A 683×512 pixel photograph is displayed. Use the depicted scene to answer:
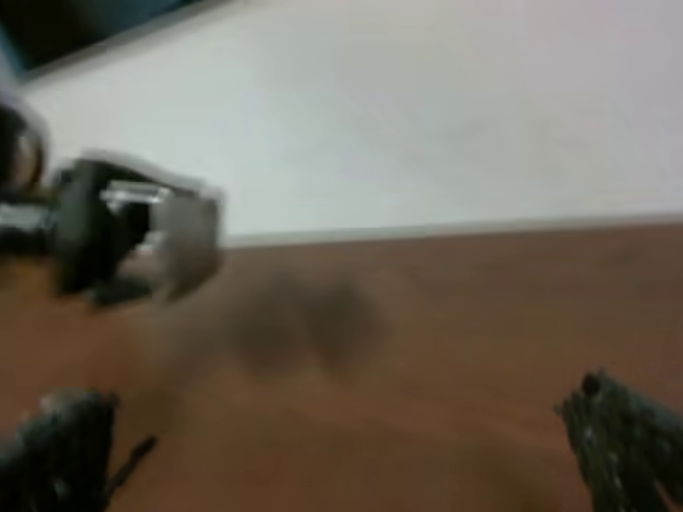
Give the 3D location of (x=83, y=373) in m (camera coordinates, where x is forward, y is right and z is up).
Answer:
(0.584, -0.333, -0.152)

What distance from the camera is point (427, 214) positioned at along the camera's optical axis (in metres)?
0.667

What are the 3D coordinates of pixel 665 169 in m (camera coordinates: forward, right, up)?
(0.530, 0.368, 0.098)

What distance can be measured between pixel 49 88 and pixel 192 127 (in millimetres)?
311

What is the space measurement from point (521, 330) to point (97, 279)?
1.220 ft

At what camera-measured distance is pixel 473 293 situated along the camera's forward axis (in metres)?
0.509

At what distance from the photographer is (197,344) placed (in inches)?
22.39

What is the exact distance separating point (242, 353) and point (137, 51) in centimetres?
50.7

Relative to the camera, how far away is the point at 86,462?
8.0cm

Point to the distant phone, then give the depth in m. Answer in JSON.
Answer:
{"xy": [185, 235], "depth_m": 0.350}

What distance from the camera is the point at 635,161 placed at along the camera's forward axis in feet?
1.759

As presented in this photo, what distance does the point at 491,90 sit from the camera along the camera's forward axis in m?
0.551

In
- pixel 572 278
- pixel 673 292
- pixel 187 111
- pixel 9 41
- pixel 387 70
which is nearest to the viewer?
pixel 673 292

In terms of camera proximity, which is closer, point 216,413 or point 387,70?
point 216,413

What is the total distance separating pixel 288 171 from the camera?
71.5cm

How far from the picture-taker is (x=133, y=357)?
582mm

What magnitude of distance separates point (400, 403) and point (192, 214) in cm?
23.6

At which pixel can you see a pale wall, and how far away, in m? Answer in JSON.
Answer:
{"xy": [448, 114], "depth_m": 0.583}

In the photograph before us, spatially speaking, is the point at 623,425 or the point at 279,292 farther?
the point at 279,292
